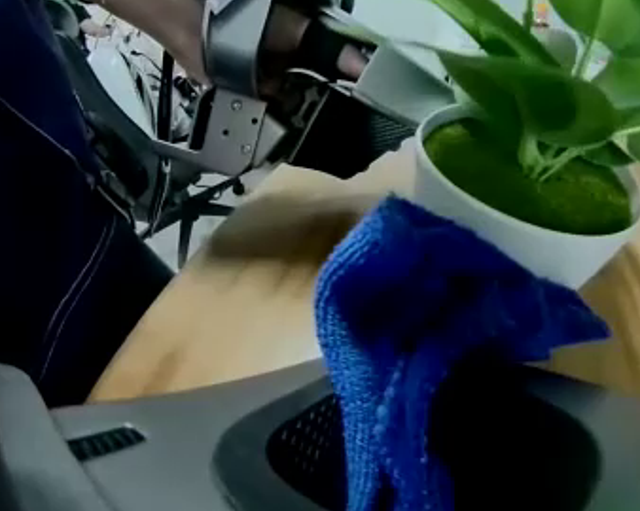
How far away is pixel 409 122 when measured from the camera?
132 millimetres

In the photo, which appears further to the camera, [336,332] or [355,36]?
[355,36]

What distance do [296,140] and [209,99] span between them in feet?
0.199

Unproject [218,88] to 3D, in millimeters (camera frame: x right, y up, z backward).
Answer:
(-58, 84, -140)

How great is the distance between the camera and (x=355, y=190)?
0.239 m

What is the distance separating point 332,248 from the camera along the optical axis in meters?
0.196

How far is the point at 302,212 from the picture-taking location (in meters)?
0.229

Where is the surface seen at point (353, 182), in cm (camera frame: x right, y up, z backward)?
(2.7, 6.4, -24.7)

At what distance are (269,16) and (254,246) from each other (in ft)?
0.472

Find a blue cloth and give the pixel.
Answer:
[398,354]

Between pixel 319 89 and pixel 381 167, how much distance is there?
4.40 inches

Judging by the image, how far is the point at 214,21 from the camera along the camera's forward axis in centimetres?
11.1

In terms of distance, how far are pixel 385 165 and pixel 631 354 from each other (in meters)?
0.245

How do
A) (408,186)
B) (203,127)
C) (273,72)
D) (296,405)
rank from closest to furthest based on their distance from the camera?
(296,405)
(273,72)
(203,127)
(408,186)

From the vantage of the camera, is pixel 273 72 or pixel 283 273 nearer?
pixel 273 72

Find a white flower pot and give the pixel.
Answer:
[531,229]

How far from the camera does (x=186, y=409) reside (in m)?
0.073

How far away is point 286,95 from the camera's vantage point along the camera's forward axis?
0.169m

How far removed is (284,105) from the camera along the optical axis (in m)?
0.174
